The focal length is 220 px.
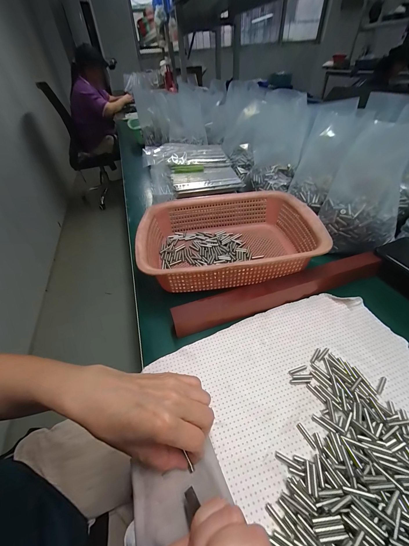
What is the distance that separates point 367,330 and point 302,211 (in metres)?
0.212

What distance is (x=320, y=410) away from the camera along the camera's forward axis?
243 millimetres

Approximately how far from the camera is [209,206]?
1.542 feet

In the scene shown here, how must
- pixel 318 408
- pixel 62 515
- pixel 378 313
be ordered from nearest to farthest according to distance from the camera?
pixel 318 408 < pixel 62 515 < pixel 378 313

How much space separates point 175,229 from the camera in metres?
0.489

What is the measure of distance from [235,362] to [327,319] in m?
0.154

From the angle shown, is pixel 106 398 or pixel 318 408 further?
pixel 318 408

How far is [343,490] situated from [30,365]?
12.79 inches

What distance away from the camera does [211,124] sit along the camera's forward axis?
695 millimetres

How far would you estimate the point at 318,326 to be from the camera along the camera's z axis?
0.322 m

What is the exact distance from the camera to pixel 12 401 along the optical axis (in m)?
0.224

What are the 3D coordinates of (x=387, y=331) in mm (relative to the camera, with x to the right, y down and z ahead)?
(254, 81, 311)

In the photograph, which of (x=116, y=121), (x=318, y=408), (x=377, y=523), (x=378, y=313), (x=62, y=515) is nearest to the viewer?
(x=377, y=523)

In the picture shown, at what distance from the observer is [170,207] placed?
0.458m

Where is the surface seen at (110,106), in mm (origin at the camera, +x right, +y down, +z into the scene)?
(-683, -1212, 1635)

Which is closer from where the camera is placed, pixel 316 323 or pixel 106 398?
pixel 106 398

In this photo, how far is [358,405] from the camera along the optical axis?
238 mm

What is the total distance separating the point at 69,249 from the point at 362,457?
6.167ft

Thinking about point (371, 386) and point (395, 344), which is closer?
point (371, 386)

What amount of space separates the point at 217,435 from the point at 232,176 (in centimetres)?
45.8

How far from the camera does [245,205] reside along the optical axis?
1.557 ft

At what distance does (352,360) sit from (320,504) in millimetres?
156

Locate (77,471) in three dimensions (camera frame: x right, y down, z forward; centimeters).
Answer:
(-17.5, 27.2, 30.9)
